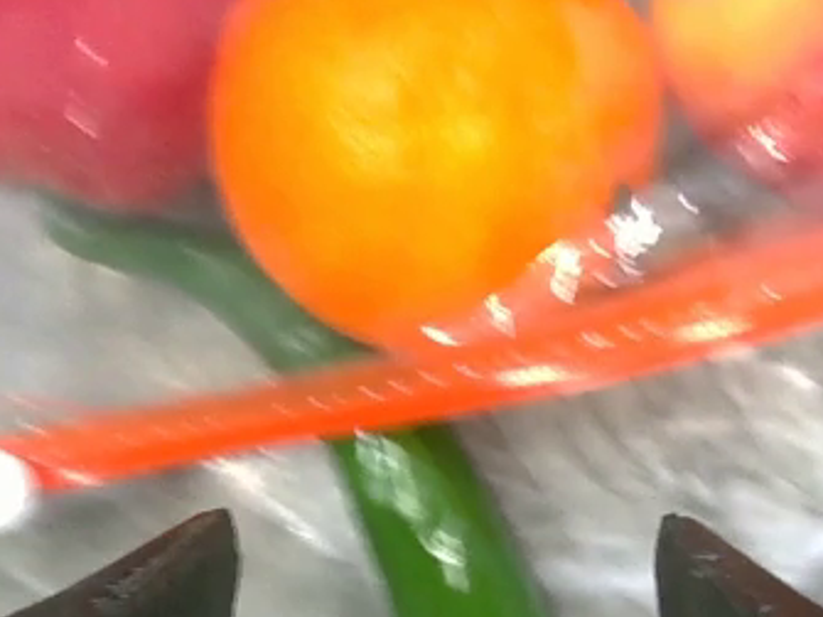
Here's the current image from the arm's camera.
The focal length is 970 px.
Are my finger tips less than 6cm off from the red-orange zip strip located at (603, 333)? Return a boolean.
true
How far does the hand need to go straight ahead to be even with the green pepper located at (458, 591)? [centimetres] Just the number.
1.3
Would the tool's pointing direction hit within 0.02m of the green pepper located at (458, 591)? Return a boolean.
false
